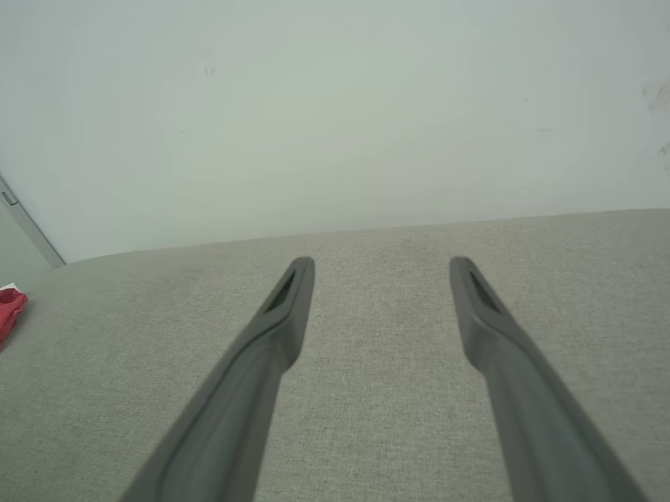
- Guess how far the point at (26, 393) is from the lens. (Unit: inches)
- 14.2 in
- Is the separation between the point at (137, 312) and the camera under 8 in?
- no
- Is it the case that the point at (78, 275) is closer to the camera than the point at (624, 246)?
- no
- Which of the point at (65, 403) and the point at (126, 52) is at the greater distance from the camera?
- the point at (126, 52)
